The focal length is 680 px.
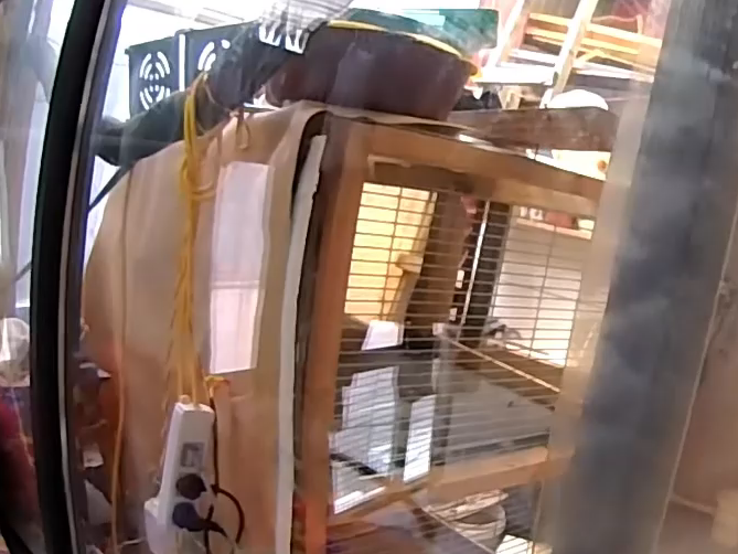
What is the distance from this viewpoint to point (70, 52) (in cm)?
92.9

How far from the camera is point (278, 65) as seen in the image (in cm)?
149.4

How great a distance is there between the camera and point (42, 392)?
3.243 ft

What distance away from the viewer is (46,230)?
3.131ft

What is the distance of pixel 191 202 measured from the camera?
846 millimetres

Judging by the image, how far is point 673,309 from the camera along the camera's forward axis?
0.356 meters

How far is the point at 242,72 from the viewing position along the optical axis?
1.398 metres

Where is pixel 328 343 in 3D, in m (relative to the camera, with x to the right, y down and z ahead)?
(-0.049, 0.078, 0.830)

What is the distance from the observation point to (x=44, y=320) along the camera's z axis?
97.5cm

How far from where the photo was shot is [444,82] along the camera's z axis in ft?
2.903
